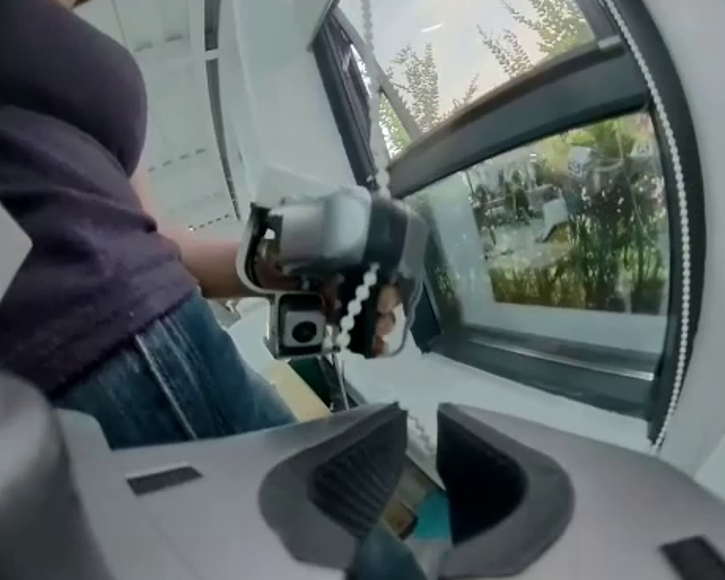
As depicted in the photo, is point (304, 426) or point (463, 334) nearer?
point (304, 426)

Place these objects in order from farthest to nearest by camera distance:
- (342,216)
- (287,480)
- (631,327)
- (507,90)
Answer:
(631,327), (507,90), (342,216), (287,480)

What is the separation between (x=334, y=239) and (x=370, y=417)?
7.2 centimetres

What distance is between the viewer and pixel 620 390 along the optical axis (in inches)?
11.81

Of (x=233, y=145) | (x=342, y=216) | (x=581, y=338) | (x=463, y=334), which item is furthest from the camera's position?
(x=233, y=145)

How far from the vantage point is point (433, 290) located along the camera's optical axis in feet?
2.913

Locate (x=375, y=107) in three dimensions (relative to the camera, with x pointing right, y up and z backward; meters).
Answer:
(0.016, 0.642, -0.720)

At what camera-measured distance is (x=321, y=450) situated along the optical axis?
0.220 ft

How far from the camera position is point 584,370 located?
406 mm

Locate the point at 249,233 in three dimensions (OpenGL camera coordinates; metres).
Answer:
(-0.078, 0.038, -0.159)

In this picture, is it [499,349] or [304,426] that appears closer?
[304,426]

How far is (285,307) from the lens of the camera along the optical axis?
16.8 centimetres

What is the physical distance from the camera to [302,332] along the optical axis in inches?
6.85

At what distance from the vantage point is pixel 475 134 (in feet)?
1.228

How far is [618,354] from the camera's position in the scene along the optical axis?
36.4 cm

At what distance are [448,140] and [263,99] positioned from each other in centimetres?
57.6

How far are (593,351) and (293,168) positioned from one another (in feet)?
3.239

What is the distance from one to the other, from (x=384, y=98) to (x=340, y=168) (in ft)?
1.116

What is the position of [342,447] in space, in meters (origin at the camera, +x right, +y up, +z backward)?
(-0.008, -0.050, -0.070)

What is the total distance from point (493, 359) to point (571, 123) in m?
0.643

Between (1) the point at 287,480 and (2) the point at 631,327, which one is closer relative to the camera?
(1) the point at 287,480

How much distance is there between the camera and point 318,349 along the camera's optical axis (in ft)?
0.604

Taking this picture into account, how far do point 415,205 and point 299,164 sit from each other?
1.387 ft
